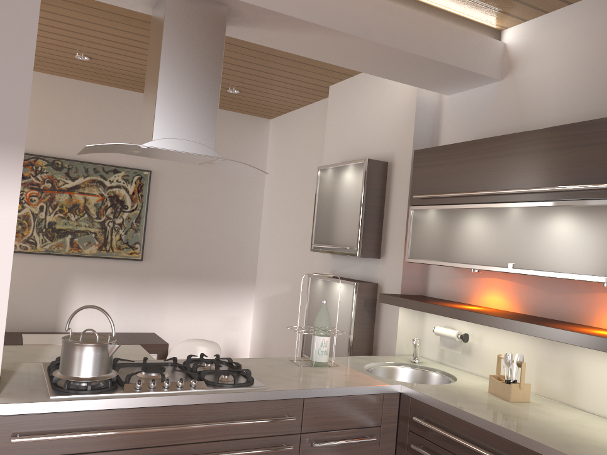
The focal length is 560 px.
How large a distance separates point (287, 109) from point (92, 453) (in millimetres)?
3656

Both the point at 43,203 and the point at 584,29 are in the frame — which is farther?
the point at 43,203

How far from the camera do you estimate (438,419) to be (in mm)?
2272

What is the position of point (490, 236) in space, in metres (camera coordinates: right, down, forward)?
(0.82, 0.04, 2.45)

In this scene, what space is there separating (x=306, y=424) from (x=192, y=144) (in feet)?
4.00

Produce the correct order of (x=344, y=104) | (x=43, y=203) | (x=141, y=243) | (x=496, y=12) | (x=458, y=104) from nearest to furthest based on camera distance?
(x=496, y=12), (x=458, y=104), (x=344, y=104), (x=43, y=203), (x=141, y=243)

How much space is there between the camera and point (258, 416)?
2177 millimetres

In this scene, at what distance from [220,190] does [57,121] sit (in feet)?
4.92

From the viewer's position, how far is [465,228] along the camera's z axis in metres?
2.59

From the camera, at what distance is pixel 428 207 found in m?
2.82

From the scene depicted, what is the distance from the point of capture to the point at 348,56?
272 cm

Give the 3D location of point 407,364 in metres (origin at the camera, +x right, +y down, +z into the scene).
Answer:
(0.56, 0.74, 3.00)

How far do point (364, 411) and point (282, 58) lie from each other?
2.31 m

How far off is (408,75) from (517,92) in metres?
0.55

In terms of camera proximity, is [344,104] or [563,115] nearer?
[563,115]

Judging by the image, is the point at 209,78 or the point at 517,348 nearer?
the point at 209,78

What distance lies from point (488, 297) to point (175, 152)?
1.71 metres

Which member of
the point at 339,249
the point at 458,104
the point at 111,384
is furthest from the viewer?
the point at 339,249

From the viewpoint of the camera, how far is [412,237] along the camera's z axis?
292 centimetres

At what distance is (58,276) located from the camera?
4607 millimetres

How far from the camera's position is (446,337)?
9.64 feet

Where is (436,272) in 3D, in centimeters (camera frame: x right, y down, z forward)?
(76, 26, 318)

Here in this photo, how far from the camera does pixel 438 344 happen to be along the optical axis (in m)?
3.12
